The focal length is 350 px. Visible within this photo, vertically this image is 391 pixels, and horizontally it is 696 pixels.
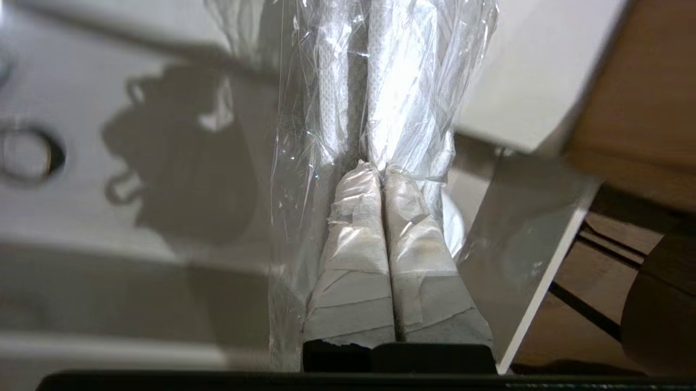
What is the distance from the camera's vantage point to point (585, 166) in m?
0.380

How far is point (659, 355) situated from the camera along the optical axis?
601mm

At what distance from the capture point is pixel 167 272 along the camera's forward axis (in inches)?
16.70

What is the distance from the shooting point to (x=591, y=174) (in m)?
0.379

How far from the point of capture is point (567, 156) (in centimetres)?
40.6

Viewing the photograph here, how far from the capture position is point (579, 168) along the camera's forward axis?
0.394 metres
